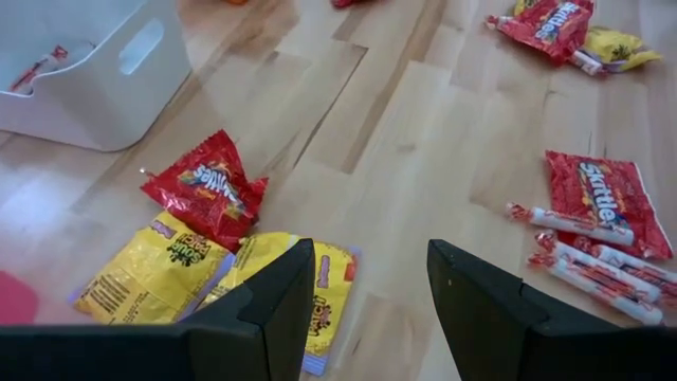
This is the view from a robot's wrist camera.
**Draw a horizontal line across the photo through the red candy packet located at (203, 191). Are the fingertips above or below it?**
below

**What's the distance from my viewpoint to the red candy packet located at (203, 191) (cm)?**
23.5

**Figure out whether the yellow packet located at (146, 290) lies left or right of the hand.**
left

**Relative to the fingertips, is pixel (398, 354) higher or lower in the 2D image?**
lower

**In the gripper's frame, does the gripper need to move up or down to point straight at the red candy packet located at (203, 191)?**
down

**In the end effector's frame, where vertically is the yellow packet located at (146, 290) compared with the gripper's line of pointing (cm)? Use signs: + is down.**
6.4

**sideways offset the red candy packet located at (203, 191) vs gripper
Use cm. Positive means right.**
-10.5

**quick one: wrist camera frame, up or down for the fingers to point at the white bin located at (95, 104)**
up

